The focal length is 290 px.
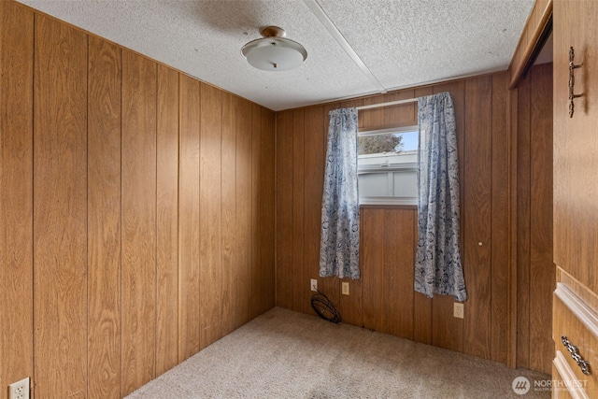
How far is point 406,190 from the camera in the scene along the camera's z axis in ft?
8.57

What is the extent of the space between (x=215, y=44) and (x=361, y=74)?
108 centimetres

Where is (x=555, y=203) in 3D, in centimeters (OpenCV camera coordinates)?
(90, 1, 102)

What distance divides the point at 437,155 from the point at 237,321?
230cm

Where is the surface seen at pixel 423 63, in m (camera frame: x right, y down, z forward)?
(0.87, -0.95, 2.03)

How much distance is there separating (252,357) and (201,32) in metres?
2.26

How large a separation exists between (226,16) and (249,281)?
225 centimetres

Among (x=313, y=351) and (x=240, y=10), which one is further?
(x=313, y=351)

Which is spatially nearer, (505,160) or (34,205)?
(34,205)

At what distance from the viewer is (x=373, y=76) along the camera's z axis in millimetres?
2260

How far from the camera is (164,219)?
2.11 metres

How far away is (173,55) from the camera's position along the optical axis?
193 centimetres

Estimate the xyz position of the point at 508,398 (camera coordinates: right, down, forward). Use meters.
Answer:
(1.29, 1.23, 1.80)

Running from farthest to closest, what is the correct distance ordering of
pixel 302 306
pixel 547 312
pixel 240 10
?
pixel 302 306
pixel 547 312
pixel 240 10

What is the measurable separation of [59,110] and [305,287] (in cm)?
246

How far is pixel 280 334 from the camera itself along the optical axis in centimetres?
263

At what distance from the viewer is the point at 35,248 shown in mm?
1464

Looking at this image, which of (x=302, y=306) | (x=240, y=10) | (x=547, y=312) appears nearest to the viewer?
(x=240, y=10)

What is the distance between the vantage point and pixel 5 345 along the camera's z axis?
4.48ft

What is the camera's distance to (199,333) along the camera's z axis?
2.37 m

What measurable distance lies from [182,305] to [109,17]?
6.23 ft

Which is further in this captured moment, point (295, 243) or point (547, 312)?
point (295, 243)

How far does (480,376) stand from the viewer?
202 cm
